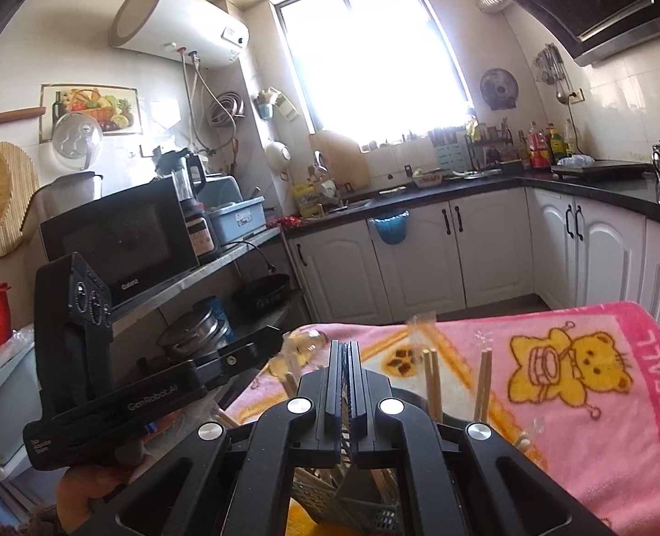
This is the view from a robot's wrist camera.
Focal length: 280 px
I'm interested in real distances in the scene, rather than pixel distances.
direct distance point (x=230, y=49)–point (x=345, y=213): 1.31m.
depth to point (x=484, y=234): 1.22m.
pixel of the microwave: (x=115, y=240)
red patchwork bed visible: No.
